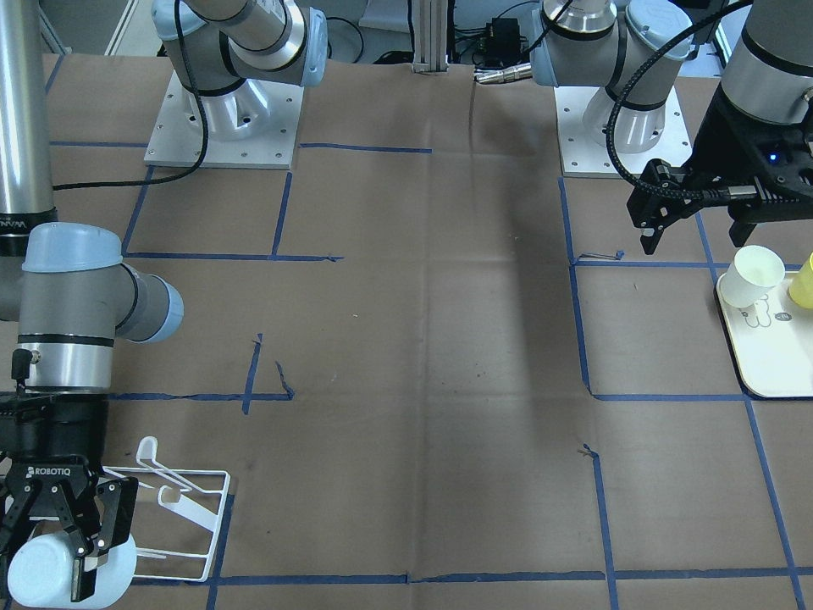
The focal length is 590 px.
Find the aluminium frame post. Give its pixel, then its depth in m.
(430, 18), 1.090 m
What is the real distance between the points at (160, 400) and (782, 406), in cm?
89.8
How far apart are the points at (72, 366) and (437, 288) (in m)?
0.528
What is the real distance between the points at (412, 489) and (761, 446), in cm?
49.5
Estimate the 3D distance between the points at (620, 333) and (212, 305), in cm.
63.2
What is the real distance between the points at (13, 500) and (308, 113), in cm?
83.2
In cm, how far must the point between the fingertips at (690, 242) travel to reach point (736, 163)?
13.7
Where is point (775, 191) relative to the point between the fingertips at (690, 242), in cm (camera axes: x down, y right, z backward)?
-1.5, -0.8, 17.9
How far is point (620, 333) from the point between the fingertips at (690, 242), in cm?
35.1
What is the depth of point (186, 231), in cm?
98.3
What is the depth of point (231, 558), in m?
0.736
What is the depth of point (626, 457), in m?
0.826
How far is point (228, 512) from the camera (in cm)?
76.2
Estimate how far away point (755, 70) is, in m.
0.401
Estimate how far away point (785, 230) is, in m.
1.037
